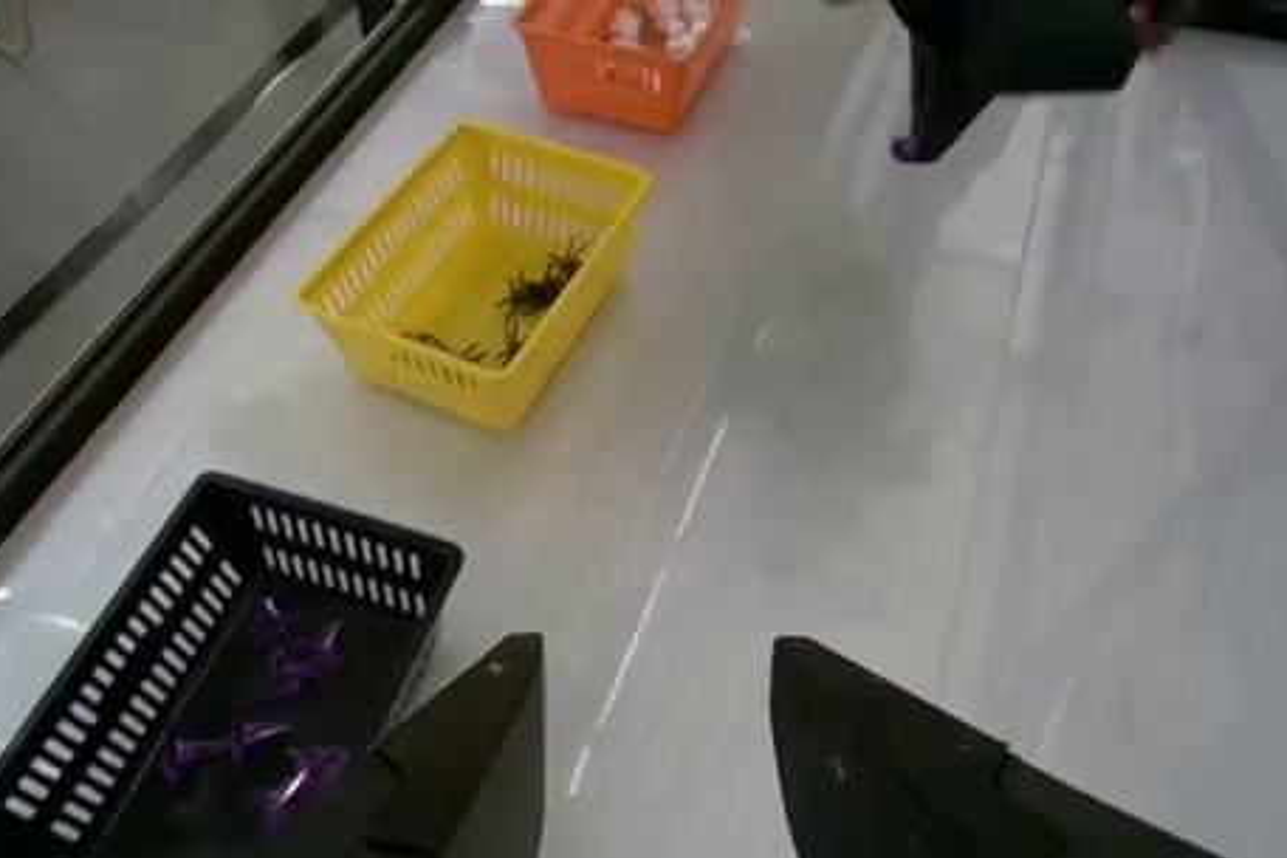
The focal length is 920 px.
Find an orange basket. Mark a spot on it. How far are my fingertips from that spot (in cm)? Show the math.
Where the fingertips would meet: pixel (662, 677), depth ≈ 11.0 cm
Orange basket: pixel (630, 86), depth ≈ 53.2 cm
Ahead = object depth − fingertip depth = 53.2 − 11.0 = 42.2 cm
Right of the fingertips ≈ 2.1 cm
Down from the fingertips ≈ -27.1 cm
Total distance = √(ahead² + right² + down²) = √(42.2² + 2.1² + (-27.1)²) = 50.2 cm
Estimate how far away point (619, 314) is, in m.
0.470
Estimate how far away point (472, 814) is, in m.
0.066
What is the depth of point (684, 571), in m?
0.386
